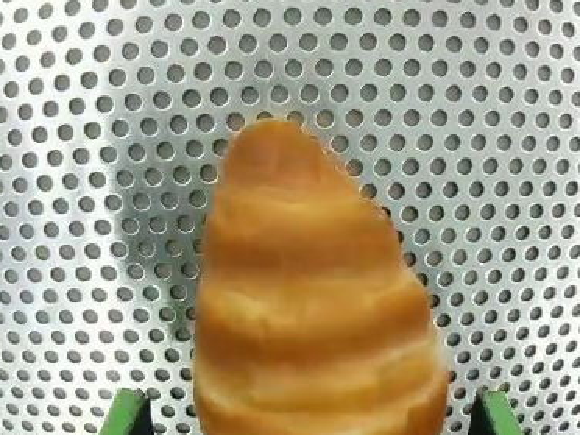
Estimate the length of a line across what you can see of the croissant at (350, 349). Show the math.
Actual size ≈ 6.2 cm
Opposite edges: (195, 342), (441, 354)
Size in the image = √((441 - 195)² + (354 - 342)²) = 246 px
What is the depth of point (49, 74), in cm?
14.1
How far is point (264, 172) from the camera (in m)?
0.13
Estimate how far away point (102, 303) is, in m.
0.16
